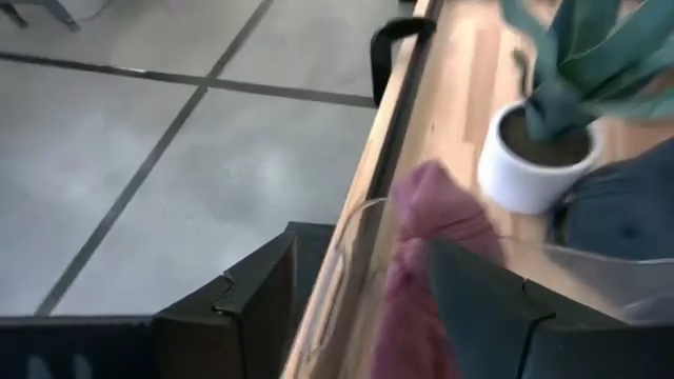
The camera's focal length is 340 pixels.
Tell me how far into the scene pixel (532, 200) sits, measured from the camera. 33.4 centimeters.
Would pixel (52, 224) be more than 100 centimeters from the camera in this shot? Yes.
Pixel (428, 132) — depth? 43.6 centimeters.
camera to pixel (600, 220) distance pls 27.9 centimeters.
